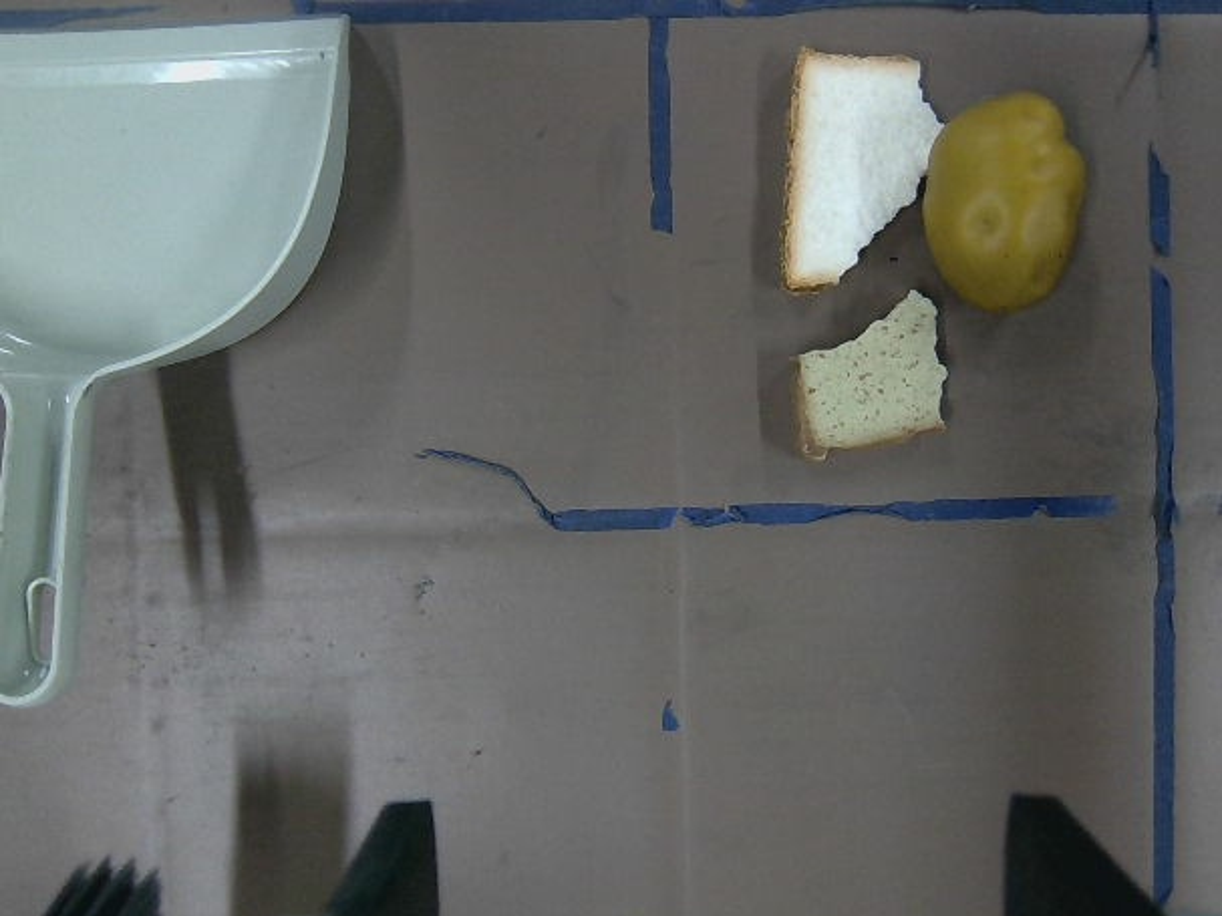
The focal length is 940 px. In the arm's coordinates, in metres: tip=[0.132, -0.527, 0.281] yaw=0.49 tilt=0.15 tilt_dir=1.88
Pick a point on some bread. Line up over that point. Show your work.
Bread: pixel (860, 125)
Going straight down, the gripper lands at: (661, 626)
Offset right in the picture ≈ 0.094 m
Offset up in the picture ≈ 0.227 m
Picture right, in the arm's axes = (cos(yaw), sin(yaw)) = (cos(0.49), sin(0.49)) = (0.882, 0.471)
Picture up, in the arm's axes = (-sin(yaw), cos(yaw)) = (-0.471, 0.882)
Move = offset right × picture right + offset up × picture up = 0.094 × (0.882, 0.471) + 0.227 × (-0.471, 0.882) = (-0.024, 0.244) m
New position = tip + move = (0.132, -0.527) + (-0.024, 0.244) = (0.108, -0.283) m
Length of the move = √((-0.024)² + 0.244²) = 0.245 m
Lined up before moving (within 0.02 m)? 0.245 ≥ 0.02, so no
